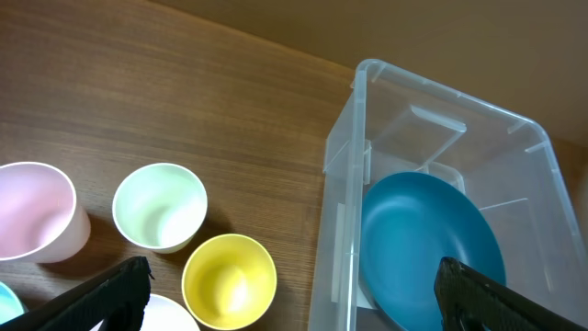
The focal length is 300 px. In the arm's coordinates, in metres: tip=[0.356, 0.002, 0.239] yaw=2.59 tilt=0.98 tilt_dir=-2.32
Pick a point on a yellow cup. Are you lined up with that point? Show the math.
Yellow cup: pixel (230, 279)
Spot straight below the gripper: (224, 309)
Offset right in the picture: about 0.002 m
Offset up in the picture: about 0.029 m
Picture right, in the arm's axes = (cos(yaw), sin(yaw)) = (cos(2.59), sin(2.59)) = (-0.852, 0.524)
Picture up, in the arm's axes = (-sin(yaw), cos(yaw)) = (-0.524, -0.852)
Move = offset right * picture right + offset up * picture up = 0.002 * (-0.852, 0.524) + 0.029 * (-0.524, -0.852) = (-0.017, -0.024) m
New position = tip + move = (0.356, 0.002) + (-0.017, -0.024) = (0.339, -0.022) m
Length of the move = sqrt((-0.017)^2 + (-0.024)^2) = 0.029 m
Lined up (within 0.02 m)? 0.029 >= 0.02, so no
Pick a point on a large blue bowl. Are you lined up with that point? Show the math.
Large blue bowl: pixel (424, 223)
Spot straight below the gripper: (224, 309)
Offset right in the picture: about 0.254 m
Offset up in the picture: about 0.112 m
Picture right, in the arm's axes = (cos(yaw), sin(yaw)) = (cos(2.59), sin(2.59)) = (-0.852, 0.524)
Picture up, in the arm's axes = (-sin(yaw), cos(yaw)) = (-0.524, -0.852)
Move = offset right * picture right + offset up * picture up = 0.254 * (-0.852, 0.524) + 0.112 * (-0.524, -0.852) = (-0.275, 0.038) m
New position = tip + move = (0.356, 0.002) + (-0.275, 0.038) = (0.081, 0.040) m
Length of the move = sqrt((-0.275)^2 + 0.038^2) = 0.278 m
Lined up (within 0.02 m)? 0.278 >= 0.02, so no
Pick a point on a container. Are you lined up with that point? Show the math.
Container: pixel (413, 127)
Spot straight below the gripper: (224, 309)
Offset right in the picture: about 0.222 m
Offset up in the picture: about 0.228 m
Picture right, in the arm's axes = (cos(yaw), sin(yaw)) = (cos(2.59), sin(2.59)) = (-0.852, 0.524)
Picture up, in the arm's axes = (-sin(yaw), cos(yaw)) = (-0.524, -0.852)
Move = offset right * picture right + offset up * picture up = 0.222 * (-0.852, 0.524) + 0.228 * (-0.524, -0.852) = (-0.309, -0.078) m
New position = tip + move = (0.356, 0.002) + (-0.309, -0.078) = (0.047, -0.076) m
Length of the move = sqrt((-0.309)^2 + (-0.078)^2) = 0.319 m
Lined up (within 0.02 m)? 0.319 >= 0.02, so no
